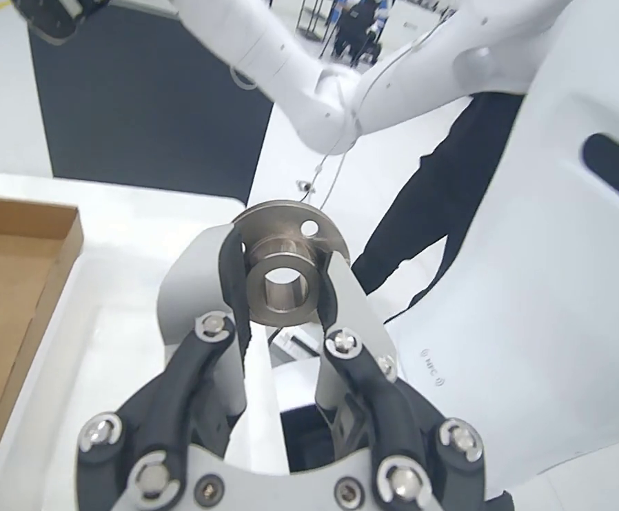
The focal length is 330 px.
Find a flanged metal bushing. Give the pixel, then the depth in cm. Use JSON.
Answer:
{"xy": [291, 222], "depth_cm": 13.6}

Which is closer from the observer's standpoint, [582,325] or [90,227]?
[582,325]

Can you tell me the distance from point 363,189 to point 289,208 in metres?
2.498

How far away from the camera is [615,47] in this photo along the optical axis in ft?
0.635

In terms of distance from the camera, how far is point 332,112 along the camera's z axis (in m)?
0.492

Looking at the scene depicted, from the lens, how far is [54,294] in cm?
37.1

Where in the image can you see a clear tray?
(76, 341)

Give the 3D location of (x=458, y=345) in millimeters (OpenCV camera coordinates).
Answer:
(139, 84, 316)

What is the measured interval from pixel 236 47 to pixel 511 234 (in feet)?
1.296

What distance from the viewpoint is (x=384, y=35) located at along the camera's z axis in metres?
5.847

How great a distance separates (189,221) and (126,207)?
4.52 inches

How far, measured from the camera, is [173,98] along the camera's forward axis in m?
1.024

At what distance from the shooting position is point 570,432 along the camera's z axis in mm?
266

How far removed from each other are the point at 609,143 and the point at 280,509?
0.262m

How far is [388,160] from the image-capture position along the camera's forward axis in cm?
315.3

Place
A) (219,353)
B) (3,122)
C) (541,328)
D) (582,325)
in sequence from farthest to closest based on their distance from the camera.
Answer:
(3,122)
(541,328)
(582,325)
(219,353)

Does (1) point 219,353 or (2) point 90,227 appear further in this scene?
(2) point 90,227

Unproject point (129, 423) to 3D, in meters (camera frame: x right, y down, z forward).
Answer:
(-0.040, 0.038, 0.069)

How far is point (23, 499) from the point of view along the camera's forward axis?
0.257 meters
